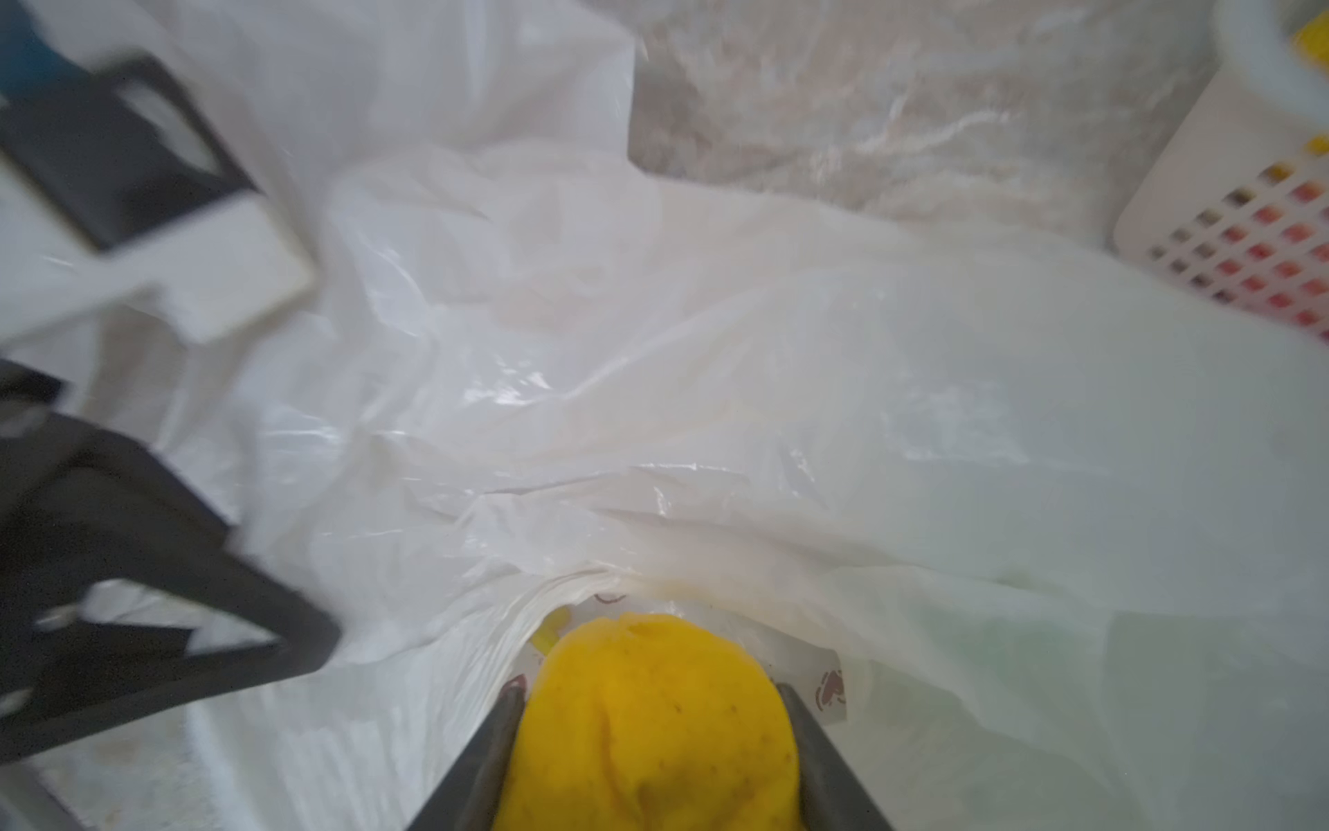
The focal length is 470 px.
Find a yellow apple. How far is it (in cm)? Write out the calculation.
Pixel: (646, 727)
Opposite edges: (522, 722), (790, 722)
Size in the image = 790 - 522 = 268 px
Actual size: about 4.3 cm
Distance from the camera = focal length * actual size / size in the image = 470 * 4.3 / 268 = 7.5 cm
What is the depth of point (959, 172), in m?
0.265
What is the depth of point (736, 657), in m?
0.086
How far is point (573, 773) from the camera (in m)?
0.068
